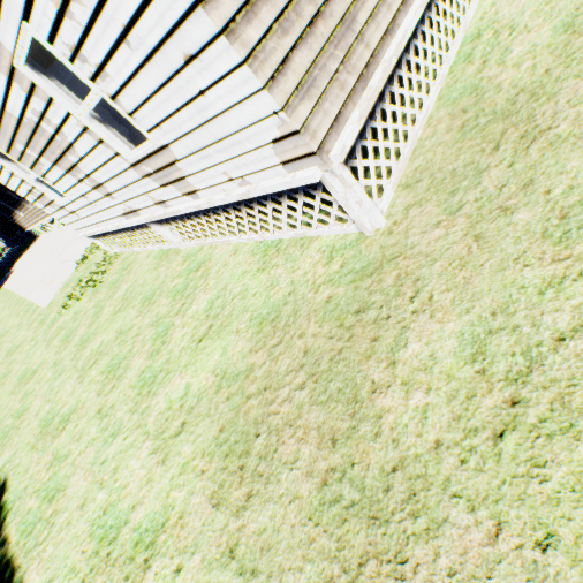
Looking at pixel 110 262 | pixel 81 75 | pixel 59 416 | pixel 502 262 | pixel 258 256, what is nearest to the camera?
pixel 502 262

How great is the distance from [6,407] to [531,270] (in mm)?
11877

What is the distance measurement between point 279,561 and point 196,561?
37.1 inches

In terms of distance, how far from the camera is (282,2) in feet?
9.94

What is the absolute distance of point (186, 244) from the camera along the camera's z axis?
7776 millimetres

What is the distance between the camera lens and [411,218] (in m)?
3.87

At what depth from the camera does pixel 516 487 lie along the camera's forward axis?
210 centimetres

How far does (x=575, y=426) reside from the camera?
2.06 meters

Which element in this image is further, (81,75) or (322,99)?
(81,75)

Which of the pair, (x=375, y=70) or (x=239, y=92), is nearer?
(x=239, y=92)

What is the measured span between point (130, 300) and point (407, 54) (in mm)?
7003

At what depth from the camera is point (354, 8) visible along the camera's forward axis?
11.8 feet

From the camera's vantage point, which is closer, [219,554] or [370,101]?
[219,554]

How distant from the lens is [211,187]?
488 cm

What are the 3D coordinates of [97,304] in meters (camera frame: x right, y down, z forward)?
(-4.97, 0.31, 9.75)

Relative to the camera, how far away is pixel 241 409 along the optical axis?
3.99 m

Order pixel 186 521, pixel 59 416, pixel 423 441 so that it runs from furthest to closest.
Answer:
pixel 59 416 → pixel 186 521 → pixel 423 441

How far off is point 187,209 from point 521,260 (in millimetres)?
4501

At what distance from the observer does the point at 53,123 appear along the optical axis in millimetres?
5361

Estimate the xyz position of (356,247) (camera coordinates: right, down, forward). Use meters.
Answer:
(0.76, -0.52, 4.21)

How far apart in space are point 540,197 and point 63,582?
6282mm

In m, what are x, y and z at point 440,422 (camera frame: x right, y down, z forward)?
(1.05, 0.91, 2.57)

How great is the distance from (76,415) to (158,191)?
4155 millimetres
